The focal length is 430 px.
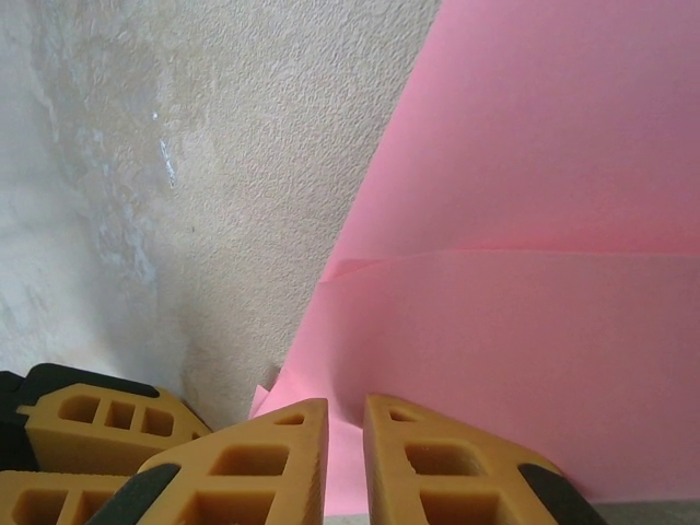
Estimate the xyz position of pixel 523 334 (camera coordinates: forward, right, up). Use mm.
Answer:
(62, 25, -11)

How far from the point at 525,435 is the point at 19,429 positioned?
0.132m

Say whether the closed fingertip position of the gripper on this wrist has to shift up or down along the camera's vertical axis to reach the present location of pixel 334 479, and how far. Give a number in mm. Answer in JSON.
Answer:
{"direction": "down", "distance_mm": 20}

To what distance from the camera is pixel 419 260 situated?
7.0 centimetres

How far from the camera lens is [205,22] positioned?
0.287ft

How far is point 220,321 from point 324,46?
79 millimetres

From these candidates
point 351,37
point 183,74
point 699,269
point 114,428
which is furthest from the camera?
point 114,428

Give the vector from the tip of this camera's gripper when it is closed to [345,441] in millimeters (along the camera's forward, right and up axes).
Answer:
(4, -1, -7)

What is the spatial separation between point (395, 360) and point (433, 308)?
1.5 cm

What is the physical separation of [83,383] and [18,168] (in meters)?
0.112

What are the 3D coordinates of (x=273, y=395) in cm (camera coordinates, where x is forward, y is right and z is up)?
(11.4, -1.9, -3.6)

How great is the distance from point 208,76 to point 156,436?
109 mm

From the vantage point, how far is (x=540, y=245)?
0.058 meters

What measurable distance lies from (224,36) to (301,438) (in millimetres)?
77

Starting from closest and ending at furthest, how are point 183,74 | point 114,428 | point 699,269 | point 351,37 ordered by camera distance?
point 699,269 → point 351,37 → point 183,74 → point 114,428

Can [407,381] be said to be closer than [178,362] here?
Yes

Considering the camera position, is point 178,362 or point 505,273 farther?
point 178,362

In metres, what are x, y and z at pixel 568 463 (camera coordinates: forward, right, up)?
(0.062, 0.032, -0.029)

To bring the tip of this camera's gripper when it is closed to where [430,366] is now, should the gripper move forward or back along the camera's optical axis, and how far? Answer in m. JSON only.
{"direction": "back", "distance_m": 0.019}

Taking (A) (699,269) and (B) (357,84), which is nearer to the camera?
(A) (699,269)

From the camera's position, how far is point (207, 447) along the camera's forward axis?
69 mm

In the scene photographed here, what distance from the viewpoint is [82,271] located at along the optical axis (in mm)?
179

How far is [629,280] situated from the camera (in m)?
0.052

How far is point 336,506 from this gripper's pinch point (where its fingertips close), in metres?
0.031

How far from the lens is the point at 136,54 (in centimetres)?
10.6

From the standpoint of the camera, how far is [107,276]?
16.3 cm

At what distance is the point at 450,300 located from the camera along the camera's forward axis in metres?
0.068
